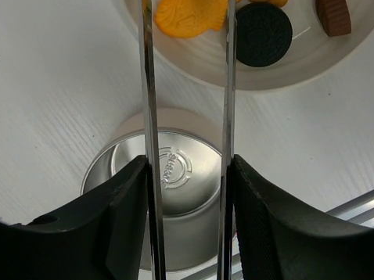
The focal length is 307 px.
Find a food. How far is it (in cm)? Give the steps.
Pixel: (263, 33)
Endpoints: (264, 2), (264, 66)
Apparent size = 66 - 2 = 64 px
Actual size ≈ 4.5 cm
Depth = focal length · actual size / apparent size = 307 · 4.5 / 64 = 21.6 cm
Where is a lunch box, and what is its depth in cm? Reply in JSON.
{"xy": [175, 201], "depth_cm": 27.8}
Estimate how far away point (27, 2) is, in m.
0.232
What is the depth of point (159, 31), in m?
0.224
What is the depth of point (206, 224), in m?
0.258
